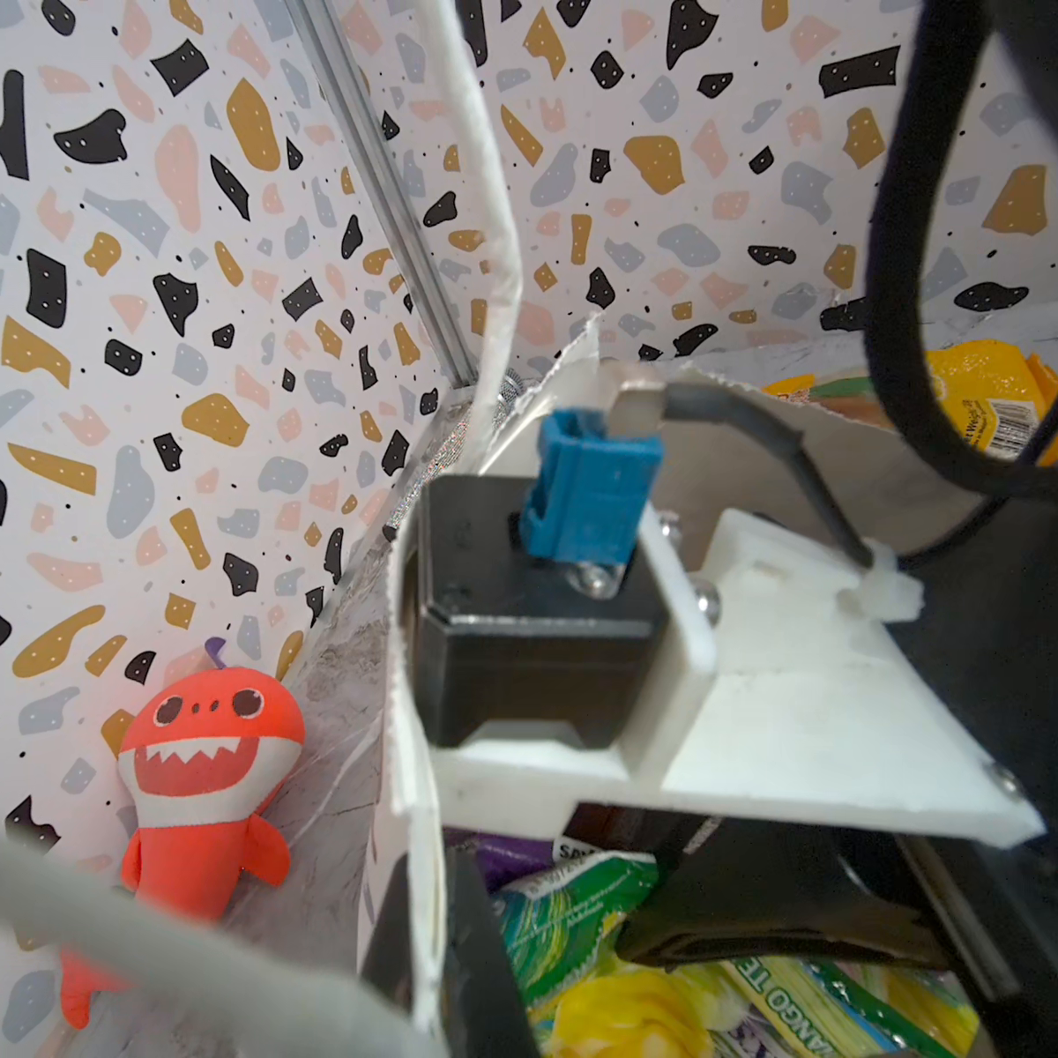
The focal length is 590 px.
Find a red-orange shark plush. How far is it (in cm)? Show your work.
Location: (212, 743)
Edge pixels: (125, 783), (269, 800)
Apparent size = sqrt((269 - 125)**2 + (800 - 783)**2) = 145 px
Physical size ~ 9.8 cm
Distance from the camera = focal length * physical size / apparent size = 590 * 9.8 / 145 = 39.9 cm
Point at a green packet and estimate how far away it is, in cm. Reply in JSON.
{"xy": [559, 909], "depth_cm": 14.3}
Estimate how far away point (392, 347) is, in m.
0.70
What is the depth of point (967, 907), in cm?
8.7
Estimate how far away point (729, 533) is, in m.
0.09
